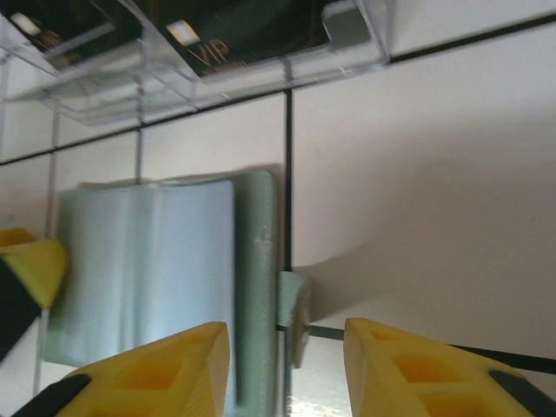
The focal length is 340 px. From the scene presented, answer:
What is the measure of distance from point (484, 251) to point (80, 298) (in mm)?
219

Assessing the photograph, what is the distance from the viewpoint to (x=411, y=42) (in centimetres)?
11.9

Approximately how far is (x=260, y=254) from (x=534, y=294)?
0.095 m

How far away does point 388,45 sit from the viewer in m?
0.124

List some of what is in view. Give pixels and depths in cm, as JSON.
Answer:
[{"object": "black credit cards", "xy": [243, 35], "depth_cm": 13.7}]

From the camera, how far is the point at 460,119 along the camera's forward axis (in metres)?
0.111

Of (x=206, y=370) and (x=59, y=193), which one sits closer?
(x=206, y=370)

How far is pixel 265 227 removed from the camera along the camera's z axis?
0.147 metres

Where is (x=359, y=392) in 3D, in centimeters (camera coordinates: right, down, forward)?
(1.9, 4.2, 7.9)

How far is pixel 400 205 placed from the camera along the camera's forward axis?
11.8cm

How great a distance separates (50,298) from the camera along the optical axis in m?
0.181

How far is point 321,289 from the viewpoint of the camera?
5.16 inches

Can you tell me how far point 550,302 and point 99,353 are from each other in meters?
0.213

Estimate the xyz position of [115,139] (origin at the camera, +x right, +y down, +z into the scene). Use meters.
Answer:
(-0.100, -0.045, 0.211)

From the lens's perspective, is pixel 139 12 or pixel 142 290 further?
pixel 142 290

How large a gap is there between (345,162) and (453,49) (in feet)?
0.169

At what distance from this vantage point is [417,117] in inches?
4.65

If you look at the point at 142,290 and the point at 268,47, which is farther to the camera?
the point at 142,290
